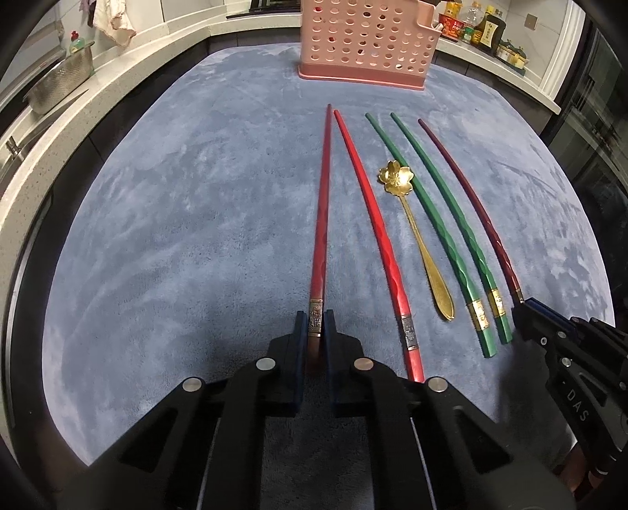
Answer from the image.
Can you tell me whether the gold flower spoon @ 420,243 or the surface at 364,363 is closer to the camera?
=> The surface at 364,363.
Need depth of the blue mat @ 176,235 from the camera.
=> About 14.6 centimeters.
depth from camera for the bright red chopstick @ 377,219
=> About 15.3 centimeters.
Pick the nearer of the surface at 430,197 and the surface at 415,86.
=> The surface at 430,197.
